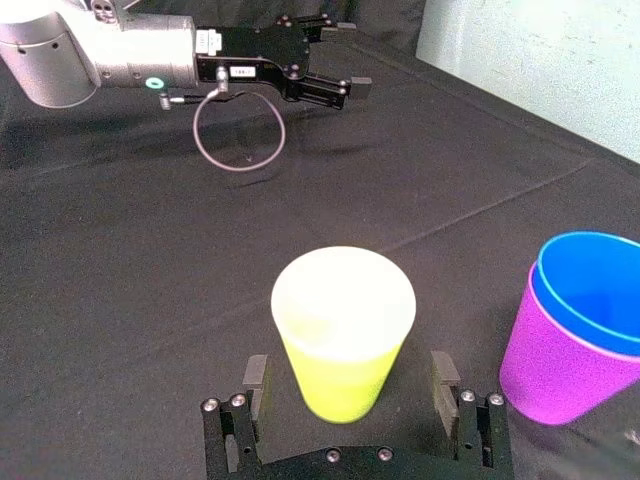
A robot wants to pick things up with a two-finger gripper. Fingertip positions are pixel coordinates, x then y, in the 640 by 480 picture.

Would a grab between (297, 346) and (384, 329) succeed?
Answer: No

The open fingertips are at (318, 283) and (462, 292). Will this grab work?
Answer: No

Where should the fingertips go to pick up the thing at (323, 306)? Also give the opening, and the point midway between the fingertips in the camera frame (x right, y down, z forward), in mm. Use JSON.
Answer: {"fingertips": [[256, 330], [427, 341]], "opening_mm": 84, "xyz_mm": [8, 44, 194]}

